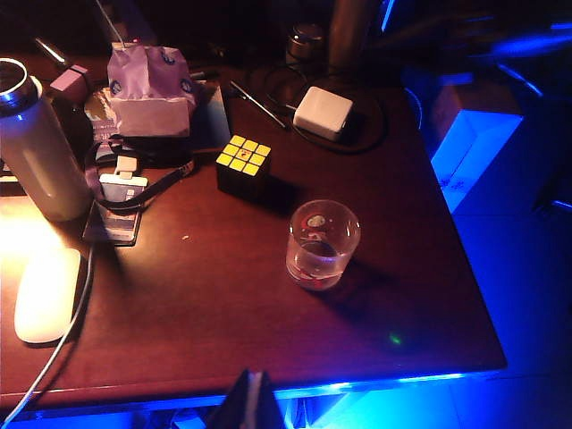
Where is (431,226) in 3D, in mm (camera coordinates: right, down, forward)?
(196, 16, 579)

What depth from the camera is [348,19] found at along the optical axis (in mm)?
648

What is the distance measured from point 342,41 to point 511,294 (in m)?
1.176

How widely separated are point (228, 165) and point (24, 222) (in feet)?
0.873

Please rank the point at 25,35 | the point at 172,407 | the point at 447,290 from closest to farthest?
the point at 172,407 → the point at 447,290 → the point at 25,35

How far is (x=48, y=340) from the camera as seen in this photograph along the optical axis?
1.425 ft

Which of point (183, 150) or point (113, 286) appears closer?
point (113, 286)

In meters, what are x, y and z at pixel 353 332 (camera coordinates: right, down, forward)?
(0.071, 0.139, 0.481)

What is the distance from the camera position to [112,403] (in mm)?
420

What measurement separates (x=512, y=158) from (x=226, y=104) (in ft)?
5.220

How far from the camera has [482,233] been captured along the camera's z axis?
5.175 ft

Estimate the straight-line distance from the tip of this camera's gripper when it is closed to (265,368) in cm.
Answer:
37.7

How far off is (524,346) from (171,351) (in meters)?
1.295

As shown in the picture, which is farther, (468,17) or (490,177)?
(490,177)

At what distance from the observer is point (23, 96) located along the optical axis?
1.252 feet

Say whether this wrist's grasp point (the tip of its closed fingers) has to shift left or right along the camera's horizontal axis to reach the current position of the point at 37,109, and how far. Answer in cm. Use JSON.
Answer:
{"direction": "left", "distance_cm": 24.0}

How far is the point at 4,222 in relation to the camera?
513 mm

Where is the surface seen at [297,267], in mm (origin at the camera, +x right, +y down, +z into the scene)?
(4, 62, 477)

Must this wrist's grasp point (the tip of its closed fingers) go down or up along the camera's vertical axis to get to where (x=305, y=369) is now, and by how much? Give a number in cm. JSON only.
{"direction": "down", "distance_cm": 13.4}

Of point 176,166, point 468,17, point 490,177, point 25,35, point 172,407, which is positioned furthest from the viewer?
point 490,177

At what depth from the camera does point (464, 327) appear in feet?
1.627

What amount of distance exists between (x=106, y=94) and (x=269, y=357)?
18.75 inches

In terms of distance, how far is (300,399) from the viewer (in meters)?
1.117

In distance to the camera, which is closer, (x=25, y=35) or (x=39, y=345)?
(x=39, y=345)

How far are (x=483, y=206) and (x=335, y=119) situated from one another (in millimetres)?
1241

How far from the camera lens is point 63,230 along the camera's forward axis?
51.6cm

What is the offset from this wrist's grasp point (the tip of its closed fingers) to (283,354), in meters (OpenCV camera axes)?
(-0.002, 0.119, 0.364)
